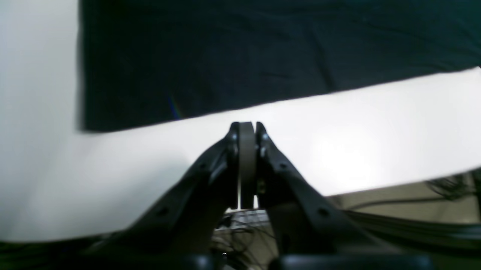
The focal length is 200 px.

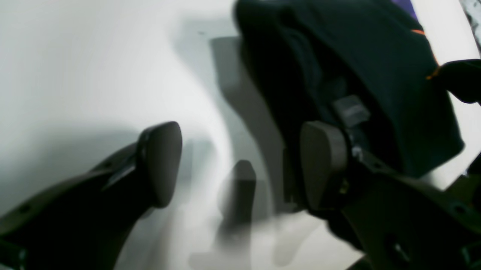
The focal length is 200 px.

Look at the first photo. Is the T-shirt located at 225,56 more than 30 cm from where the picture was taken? no
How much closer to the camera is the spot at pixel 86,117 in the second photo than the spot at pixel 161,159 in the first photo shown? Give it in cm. 5 cm
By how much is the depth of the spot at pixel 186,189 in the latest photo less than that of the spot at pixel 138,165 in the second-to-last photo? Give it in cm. 3 cm
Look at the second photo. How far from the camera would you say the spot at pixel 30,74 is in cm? 11 cm
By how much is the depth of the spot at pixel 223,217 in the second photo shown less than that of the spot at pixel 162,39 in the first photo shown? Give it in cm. 6 cm
